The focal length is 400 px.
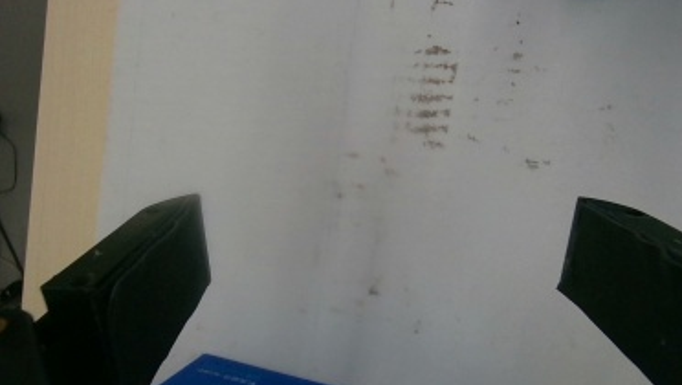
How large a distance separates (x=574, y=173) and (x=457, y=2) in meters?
0.143

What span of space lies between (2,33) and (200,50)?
1.340 meters

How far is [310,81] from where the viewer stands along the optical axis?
30.2 centimetres

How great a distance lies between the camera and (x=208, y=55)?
0.319 meters

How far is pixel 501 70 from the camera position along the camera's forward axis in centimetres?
27.4

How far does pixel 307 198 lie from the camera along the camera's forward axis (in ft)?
1.000

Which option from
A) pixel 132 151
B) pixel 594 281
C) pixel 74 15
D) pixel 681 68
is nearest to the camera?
pixel 594 281

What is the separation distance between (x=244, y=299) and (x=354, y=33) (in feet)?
0.727

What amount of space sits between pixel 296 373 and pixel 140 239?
272mm

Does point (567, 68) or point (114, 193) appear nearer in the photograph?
point (567, 68)

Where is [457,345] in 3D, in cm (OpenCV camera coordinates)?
(8.4, 11.1, 28.4)

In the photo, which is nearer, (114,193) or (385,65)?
(385,65)

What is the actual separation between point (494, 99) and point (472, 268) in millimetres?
119

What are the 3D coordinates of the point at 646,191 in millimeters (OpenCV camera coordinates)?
(201, -1, 258)

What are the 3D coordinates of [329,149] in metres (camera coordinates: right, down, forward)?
(-0.009, -0.032, 0.300)

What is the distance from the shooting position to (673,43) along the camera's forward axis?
0.254 meters

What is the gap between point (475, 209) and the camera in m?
0.280

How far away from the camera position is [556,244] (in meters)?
0.270

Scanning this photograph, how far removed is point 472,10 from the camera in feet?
0.910

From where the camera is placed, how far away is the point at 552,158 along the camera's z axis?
0.269m

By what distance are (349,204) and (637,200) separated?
19.4cm

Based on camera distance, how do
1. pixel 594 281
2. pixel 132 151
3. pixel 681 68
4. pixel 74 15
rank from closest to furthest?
pixel 594 281, pixel 681 68, pixel 132 151, pixel 74 15

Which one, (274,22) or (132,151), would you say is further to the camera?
(132,151)
